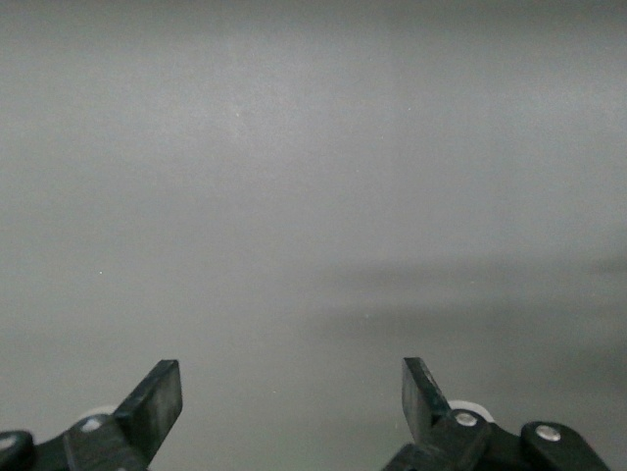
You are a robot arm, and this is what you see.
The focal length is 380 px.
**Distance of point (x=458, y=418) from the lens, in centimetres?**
10.7

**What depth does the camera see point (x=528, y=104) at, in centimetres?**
49.7

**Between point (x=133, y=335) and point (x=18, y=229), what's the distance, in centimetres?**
21.9

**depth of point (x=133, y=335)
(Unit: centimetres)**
55.5

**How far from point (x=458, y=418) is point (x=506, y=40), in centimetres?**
52.8

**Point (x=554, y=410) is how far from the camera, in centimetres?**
56.5

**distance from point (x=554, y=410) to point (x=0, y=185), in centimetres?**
86.4

